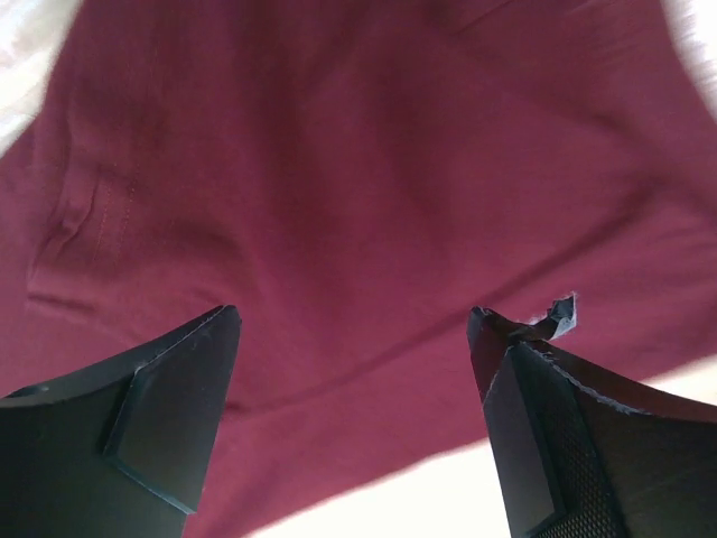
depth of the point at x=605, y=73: 0.134 metres
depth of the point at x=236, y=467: 0.258 metres
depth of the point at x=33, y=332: 0.201 metres
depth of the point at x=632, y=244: 0.166 metres
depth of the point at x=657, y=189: 0.154 metres
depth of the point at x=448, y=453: 0.243 metres
